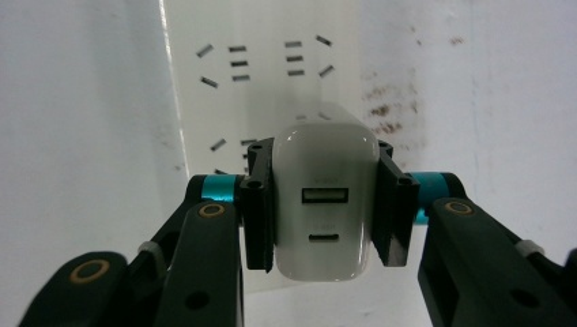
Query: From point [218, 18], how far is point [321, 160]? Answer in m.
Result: 0.084
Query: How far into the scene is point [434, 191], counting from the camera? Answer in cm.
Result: 8.7
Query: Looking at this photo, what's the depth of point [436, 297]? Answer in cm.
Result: 7.0
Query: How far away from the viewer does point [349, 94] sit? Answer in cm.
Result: 14.0
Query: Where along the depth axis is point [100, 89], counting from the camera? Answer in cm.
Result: 15.3
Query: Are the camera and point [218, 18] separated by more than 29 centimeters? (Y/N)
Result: N.
